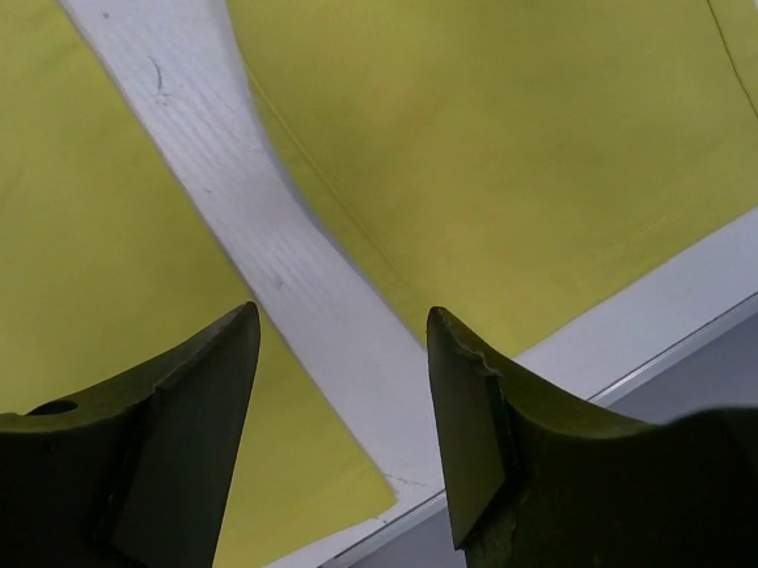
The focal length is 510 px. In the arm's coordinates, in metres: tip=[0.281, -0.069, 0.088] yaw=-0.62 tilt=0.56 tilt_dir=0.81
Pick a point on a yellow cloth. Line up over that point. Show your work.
Yellow cloth: pixel (84, 266)
Where the gripper would land: (333, 241)
Error right in the picture ~ -0.106 m
Error up in the picture ~ -0.010 m
Picture right, in the arm's axes = (cos(yaw), sin(yaw)) = (cos(-0.62), sin(-0.62)) = (0.814, -0.581)
Picture up, in the arm's axes = (-sin(yaw), cos(yaw)) = (0.581, 0.814)
Move = error right * picture right + error up * picture up = -0.106 * (0.814, -0.581) + (-0.010) * (0.581, 0.814) = (-0.092, 0.053) m
Target = tip + move = (0.281, -0.069) + (-0.092, 0.053) = (0.189, -0.016) m
Distance to move = sqrt((-0.092)**2 + 0.053**2) = 0.106 m
Already lined up (within 0.02 m)? 0.106 >= 0.02, so no
